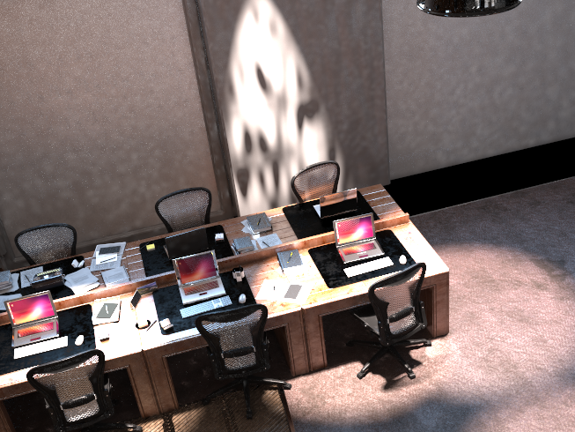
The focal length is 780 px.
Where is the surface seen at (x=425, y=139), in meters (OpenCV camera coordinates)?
(1.73, -0.95, 9.76)

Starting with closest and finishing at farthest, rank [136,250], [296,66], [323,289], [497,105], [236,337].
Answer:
[236,337] < [323,289] < [136,250] < [296,66] < [497,105]

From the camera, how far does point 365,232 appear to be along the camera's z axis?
734 cm

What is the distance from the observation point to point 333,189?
27.3 feet

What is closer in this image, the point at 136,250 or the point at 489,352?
the point at 489,352

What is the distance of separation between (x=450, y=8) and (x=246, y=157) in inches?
226

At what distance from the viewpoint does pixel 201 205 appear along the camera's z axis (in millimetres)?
8099

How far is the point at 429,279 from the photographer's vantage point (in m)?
6.86

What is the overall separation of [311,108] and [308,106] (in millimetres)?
42

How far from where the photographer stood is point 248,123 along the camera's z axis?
867cm

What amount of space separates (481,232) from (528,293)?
1.20 metres

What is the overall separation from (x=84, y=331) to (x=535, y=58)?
6.32 m

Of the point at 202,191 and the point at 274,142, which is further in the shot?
the point at 274,142

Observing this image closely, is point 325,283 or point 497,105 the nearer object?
point 325,283

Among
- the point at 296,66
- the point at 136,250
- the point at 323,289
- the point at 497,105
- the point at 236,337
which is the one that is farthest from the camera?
the point at 497,105

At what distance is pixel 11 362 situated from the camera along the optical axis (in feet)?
21.2

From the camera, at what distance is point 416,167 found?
992 cm

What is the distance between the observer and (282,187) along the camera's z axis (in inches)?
361

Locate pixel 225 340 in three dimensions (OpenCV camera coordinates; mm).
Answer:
(-504, 1022, 6372)

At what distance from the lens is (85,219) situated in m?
9.08

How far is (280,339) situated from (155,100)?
3106 millimetres

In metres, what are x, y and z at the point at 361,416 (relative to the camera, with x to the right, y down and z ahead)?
(0.62, 1.68, 6.47)

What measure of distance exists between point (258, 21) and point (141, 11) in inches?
47.1
